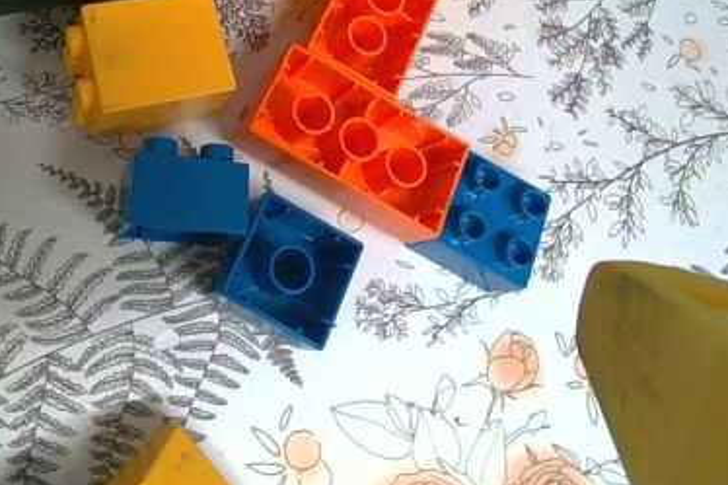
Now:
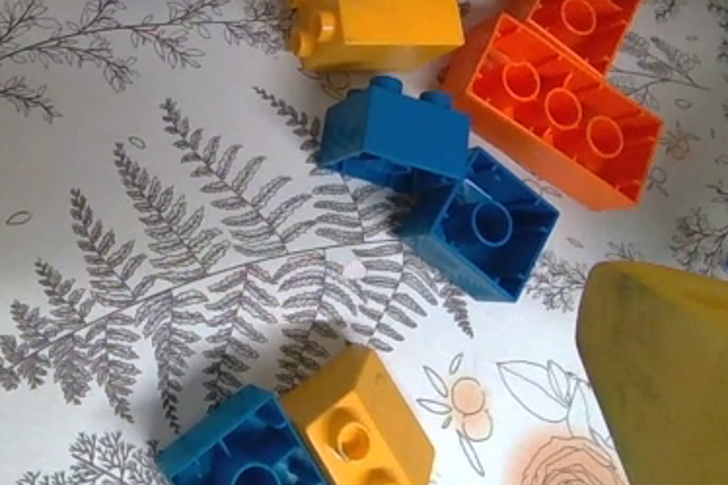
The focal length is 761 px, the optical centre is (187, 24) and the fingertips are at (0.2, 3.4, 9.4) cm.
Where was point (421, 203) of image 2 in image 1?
[227, 256]
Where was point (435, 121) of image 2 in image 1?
[210, 177]
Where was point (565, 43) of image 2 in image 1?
[354, 68]
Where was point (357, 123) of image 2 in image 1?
[129, 193]
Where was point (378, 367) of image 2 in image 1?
[186, 443]
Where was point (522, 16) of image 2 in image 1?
[309, 44]
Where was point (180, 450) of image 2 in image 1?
out of view
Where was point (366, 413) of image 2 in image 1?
out of view
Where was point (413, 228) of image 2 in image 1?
[216, 286]
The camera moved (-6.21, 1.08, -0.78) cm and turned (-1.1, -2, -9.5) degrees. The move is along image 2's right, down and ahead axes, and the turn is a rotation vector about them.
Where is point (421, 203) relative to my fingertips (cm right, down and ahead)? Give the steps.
In image 1: (227, 256)
Lens distortion: small
Corrected for the turn = (227, 256) rotated by (1.1, 2, 9.5) degrees = (216, 246)
Parallax in x = 216 − 421 = -205 px
Pixels from centre = 216 − 187 = 29 px
Depth = (focal length × move right − pixels from centre × move ahead) ÷ parallax = (761 × (-6.21) − 29 × (-0.78)) ÷ (-205) = (-4725.81 − (-22.62)) ÷ (-205) = -4703.19 ÷ (-205) = 22.9 cm
Right of the camera = (x − centre x) × depth ÷ focal length = (421 − 187) × 22.9 ÷ 761 = 7.0 cm
Down from the camera = (y − centre y) × depth ÷ focal length = (203 − 24) × 22.9 ÷ 761 = 5.4 cm
From the fingertips = (right, down, depth) − fingertips = (7.0, 5.4, 22.9) − (0.2, 3.4, 9.4) = (6.8, 2.0, 13.5) cm
Is that point where the fingertips would close? no
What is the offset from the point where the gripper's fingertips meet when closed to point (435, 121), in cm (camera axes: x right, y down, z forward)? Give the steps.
In image 1: (210, 177)
Lens distortion: small
Corrected for the turn = (210, 177) rotated by (1.1, 2, 9.5) degrees = (212, 166)
Parallax in x = 212 − 435 = -223 px
Pixels from centre = 212 − 187 = 25 px
Depth = (focal length × move right − pixels from centre × move ahead) ÷ parallax = (761 × (-6.21) − 25 × (-0.78)) ÷ (-223) = (-4725.81 − (-19.5)) ÷ (-223) = -4706.31 ÷ (-223) = 21.1 cm
Right of the camera = (x − centre x) × depth ÷ focal length = (435 − 187) × 21.1 ÷ 761 = 6.9 cm
Down from the camera = (y − centre y) × depth ÷ focal length = (121 − 24) × 21.1 ÷ 761 = 2.7 cm
From the fingertips = (right, down, depth) − fingertips = (6.9, 2.7, 21.1) − (0.2, 3.4, 9.4) = (6.7, -0.7, 11.7) cm
Is that point where the fingertips would close? no
